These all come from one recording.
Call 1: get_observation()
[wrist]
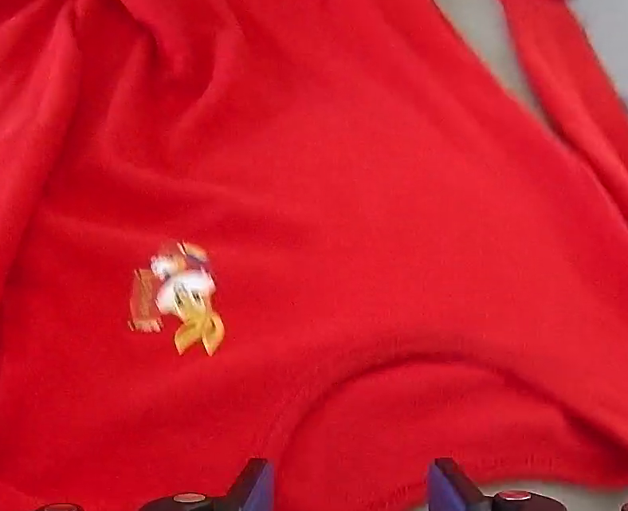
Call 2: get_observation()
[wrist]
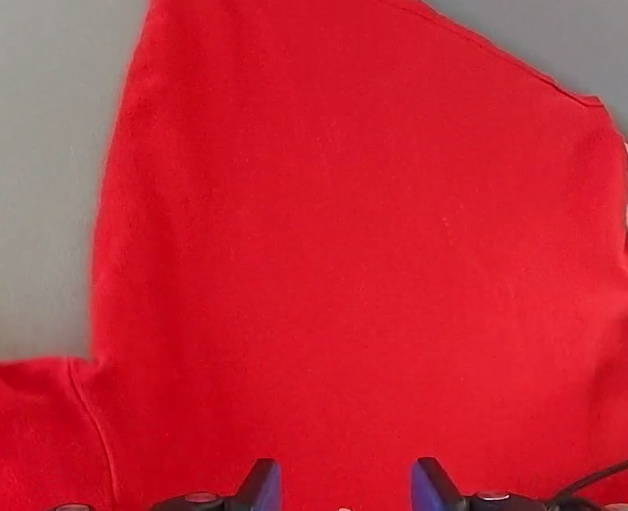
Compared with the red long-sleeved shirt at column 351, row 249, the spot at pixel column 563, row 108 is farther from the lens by 17.7 centimetres.
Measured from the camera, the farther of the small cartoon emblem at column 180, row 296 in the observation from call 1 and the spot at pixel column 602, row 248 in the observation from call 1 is the spot at pixel column 602, row 248 in the observation from call 1.
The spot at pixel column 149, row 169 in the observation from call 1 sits 27.2 centimetres from the camera.
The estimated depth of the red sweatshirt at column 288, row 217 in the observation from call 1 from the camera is 25.7 centimetres.
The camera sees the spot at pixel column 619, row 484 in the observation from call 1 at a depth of 18.9 centimetres.
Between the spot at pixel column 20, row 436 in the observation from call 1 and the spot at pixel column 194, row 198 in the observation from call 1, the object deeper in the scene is the spot at pixel column 194, row 198 in the observation from call 1.
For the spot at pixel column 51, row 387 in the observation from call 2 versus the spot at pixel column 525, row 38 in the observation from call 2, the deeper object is the spot at pixel column 525, row 38 in the observation from call 2.
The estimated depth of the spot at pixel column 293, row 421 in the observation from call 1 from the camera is 19.5 centimetres.
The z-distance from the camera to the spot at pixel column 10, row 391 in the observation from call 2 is 15.1 centimetres.
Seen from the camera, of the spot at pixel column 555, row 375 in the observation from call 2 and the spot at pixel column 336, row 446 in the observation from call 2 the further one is the spot at pixel column 555, row 375 in the observation from call 2.
